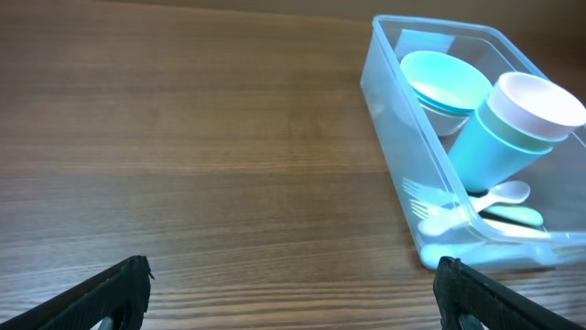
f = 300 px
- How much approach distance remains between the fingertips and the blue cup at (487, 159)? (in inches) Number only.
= 7.8
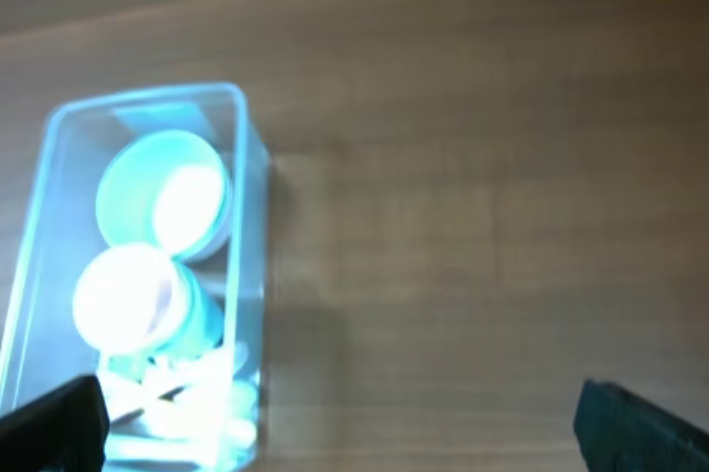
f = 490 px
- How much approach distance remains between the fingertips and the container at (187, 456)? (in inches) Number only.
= 8.6
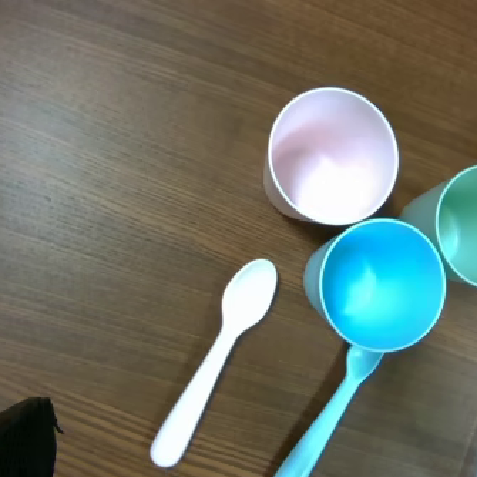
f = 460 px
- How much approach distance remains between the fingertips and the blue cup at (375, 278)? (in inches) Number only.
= 8.8
